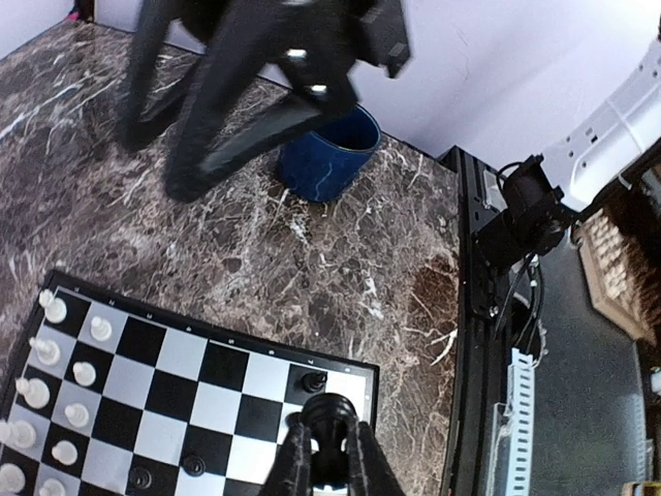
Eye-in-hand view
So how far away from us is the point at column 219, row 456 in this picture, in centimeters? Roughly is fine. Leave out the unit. 21
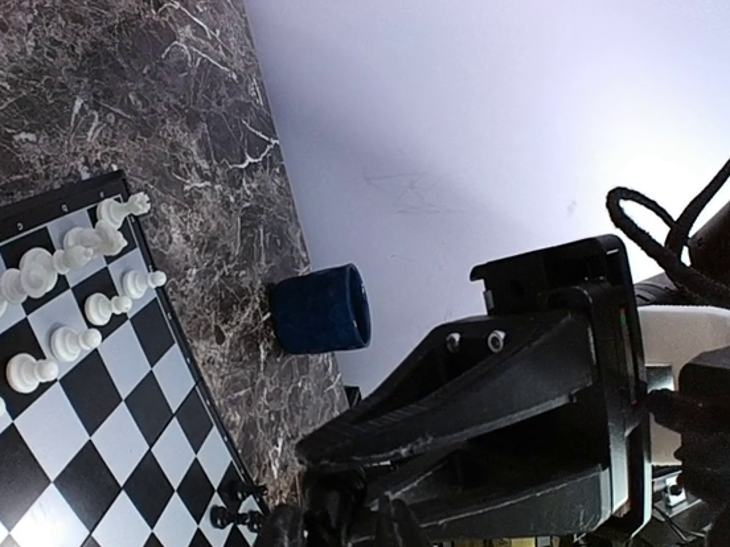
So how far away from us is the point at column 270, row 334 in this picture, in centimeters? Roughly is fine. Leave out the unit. 45
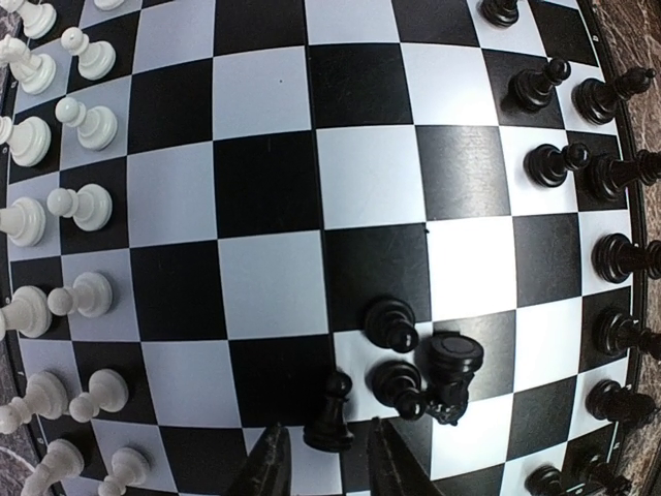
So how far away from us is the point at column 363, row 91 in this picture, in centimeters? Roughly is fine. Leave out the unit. 11
